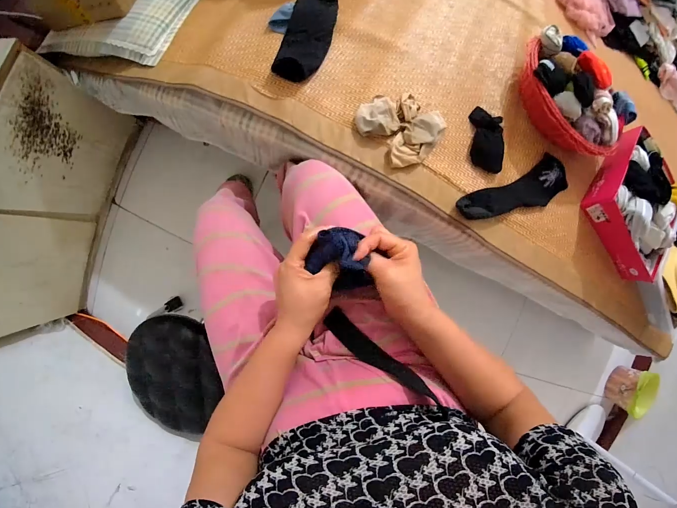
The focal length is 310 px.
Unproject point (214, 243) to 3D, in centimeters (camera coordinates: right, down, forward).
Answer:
(-19.5, -1.6, 46.0)

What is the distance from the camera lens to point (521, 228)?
19.38 inches

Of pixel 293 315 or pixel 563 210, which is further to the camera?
pixel 563 210

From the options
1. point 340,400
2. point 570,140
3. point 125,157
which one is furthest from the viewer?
point 125,157

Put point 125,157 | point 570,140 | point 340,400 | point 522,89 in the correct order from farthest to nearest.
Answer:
point 125,157 → point 522,89 → point 570,140 → point 340,400

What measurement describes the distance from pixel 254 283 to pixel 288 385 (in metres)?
0.159

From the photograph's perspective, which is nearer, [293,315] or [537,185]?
[293,315]

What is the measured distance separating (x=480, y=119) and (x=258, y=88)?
15.40 inches

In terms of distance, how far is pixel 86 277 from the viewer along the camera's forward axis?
87.4 cm

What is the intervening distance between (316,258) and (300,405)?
7.05 inches

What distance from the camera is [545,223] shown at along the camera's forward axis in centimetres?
49.4

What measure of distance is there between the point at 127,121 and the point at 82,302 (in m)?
0.674

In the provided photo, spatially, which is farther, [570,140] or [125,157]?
[125,157]

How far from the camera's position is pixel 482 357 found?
0.328 metres

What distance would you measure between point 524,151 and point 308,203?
0.425 metres

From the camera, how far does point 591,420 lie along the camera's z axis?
95.7 centimetres

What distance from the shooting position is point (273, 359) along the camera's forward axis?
347 mm

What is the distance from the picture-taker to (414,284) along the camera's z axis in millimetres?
336

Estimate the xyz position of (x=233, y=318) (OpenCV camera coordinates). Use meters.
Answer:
(-0.151, 0.092, 0.419)

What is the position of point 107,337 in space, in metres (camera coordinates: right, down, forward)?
(-0.858, 0.305, 0.874)

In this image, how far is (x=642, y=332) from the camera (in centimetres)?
48.6

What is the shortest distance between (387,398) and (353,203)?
0.906 ft

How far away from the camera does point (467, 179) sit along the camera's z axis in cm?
49.1
